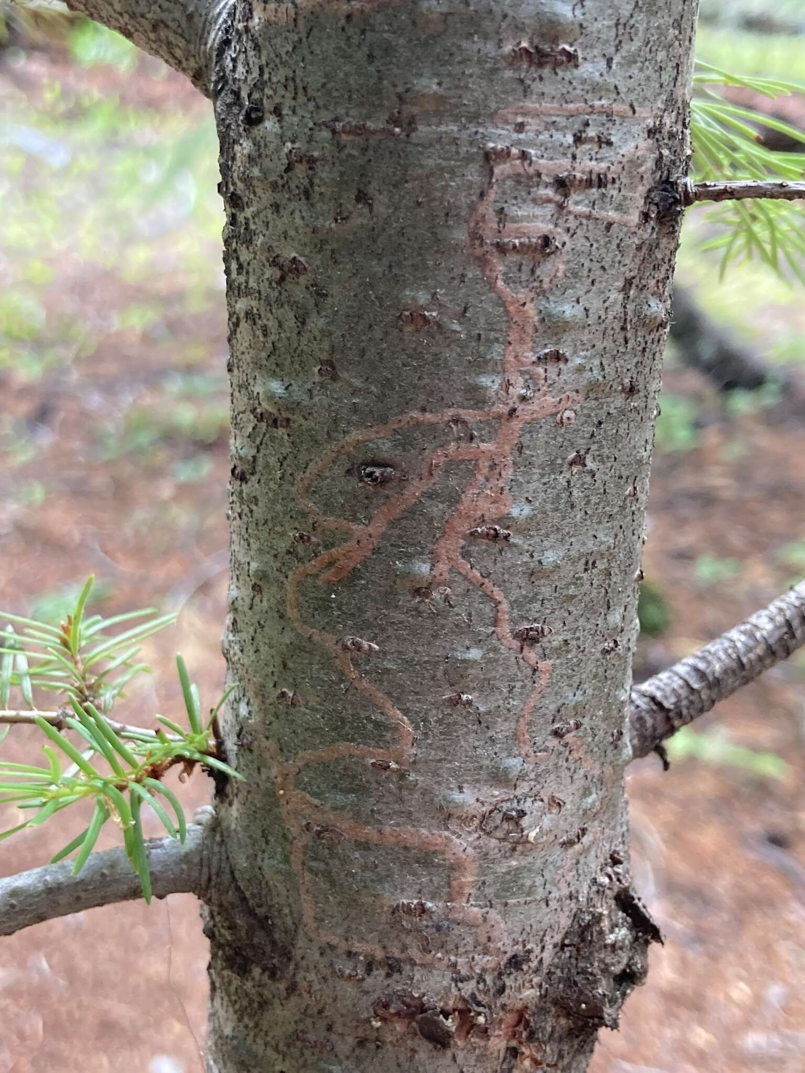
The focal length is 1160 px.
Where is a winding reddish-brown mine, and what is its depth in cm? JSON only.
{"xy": [451, 542], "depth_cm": 26.7}
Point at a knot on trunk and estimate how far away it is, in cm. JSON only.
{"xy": [602, 960], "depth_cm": 31.5}
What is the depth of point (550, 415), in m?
0.26
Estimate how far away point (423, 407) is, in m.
0.26
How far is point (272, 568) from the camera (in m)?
0.29
